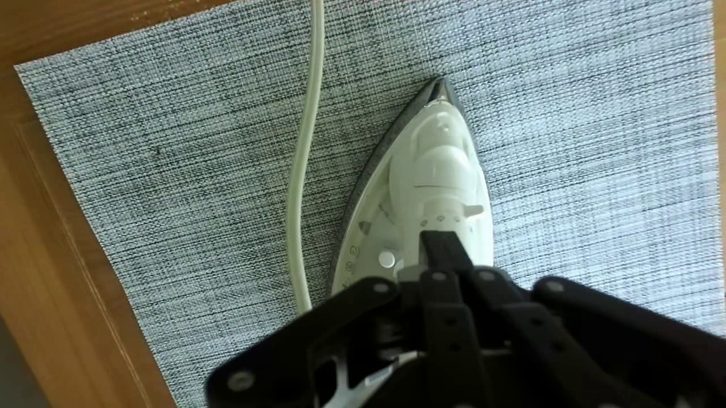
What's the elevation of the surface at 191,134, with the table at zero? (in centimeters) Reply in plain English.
It's 0.0 cm up.
